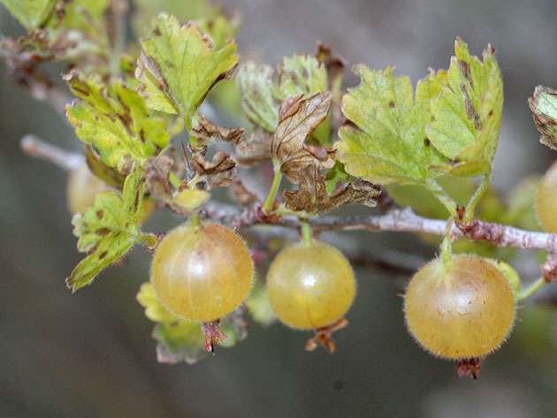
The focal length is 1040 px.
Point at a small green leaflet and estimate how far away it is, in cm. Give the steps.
Position in the image: (469, 112)
Opposite edges: (463, 174), (467, 45)
Apparent span = √((467 − 463)² + (174 − 45)²) = 129 px
Physical span ≈ 1.1 cm
Distance = focal length × physical span ÷ apparent span = 1040 × 1.1 ÷ 129 = 8.9 cm
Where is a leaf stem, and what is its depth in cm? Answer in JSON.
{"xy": [273, 187], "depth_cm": 9.7}
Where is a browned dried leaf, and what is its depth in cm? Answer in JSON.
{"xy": [320, 197], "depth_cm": 9.5}
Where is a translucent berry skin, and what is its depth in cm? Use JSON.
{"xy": [460, 307], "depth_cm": 9.2}
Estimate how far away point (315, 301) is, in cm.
9.9
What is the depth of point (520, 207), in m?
0.133
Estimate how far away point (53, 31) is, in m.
0.117
